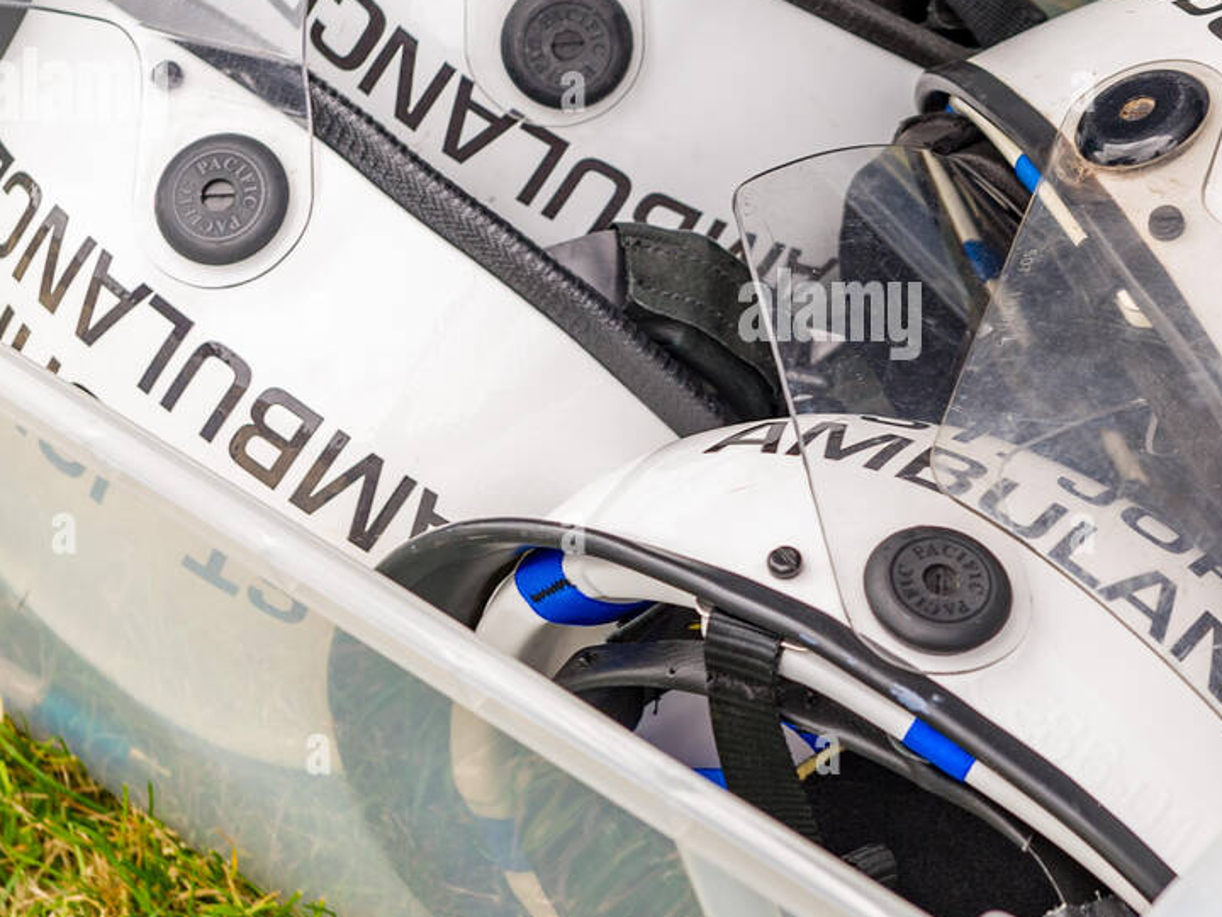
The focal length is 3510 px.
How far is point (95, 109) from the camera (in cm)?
104.9
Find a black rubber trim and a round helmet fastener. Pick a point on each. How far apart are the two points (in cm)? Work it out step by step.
Black rubber trim: pixel (795, 625), depth ~ 89.8 cm
Round helmet fastener: pixel (937, 588), depth ~ 90.8 cm
Offset across the image ~ 3.8 cm
Depth offset = 90.8 - 89.8 = 1.0 cm
Distance = sqrt(offset across the image**2 + depth offset**2) = sqrt(3.8**2 + 1.0**2) = 3.9 cm
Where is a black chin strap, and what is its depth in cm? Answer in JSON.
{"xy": [754, 720], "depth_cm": 90.8}
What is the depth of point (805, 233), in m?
0.99
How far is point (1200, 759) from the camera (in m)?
0.90
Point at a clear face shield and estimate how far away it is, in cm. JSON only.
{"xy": [1048, 421], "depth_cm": 94.1}
